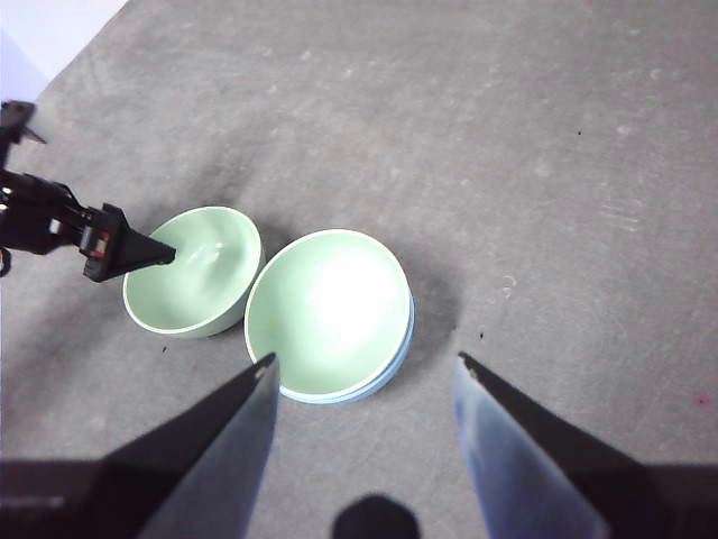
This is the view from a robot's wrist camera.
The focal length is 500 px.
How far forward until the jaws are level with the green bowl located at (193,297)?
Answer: To be level with the green bowl located at (193,297), the gripper must still advance 0.340 m.
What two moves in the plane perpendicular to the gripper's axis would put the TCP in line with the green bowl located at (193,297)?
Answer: To center the green bowl located at (193,297) on the tool axis, the gripper moves 0.171 m to the left and 0.135 m down.
